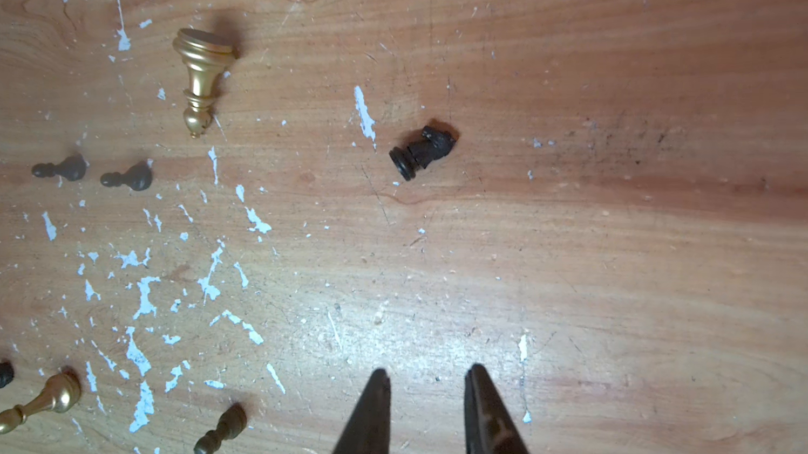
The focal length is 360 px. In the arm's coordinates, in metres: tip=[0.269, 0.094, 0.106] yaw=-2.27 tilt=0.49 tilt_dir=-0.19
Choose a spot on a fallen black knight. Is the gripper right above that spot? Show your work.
Fallen black knight: at (421, 151)
Where the gripper would land: (478, 278)
Error right in the picture ≈ -0.028 m
Error up in the picture ≈ 0.061 m
Picture right, in the arm's axes = (cos(yaw), sin(yaw)) = (cos(-2.27), sin(-2.27)) = (-0.644, -0.765)
Picture up, in the arm's axes = (-sin(yaw), cos(yaw)) = (0.765, -0.644)
Move = error right · picture right + error up · picture up = -0.028 · (-0.644, -0.765) + 0.061 · (0.765, -0.644) = (0.065, -0.018) m
Goal = tip + move = (0.269, 0.094) + (0.065, -0.018) = (0.334, 0.076) m
Length of the move = √(0.065² + (-0.018)²) = 0.067 m
Lined up (within 0.02 m)? 0.067 ≥ 0.02, so no
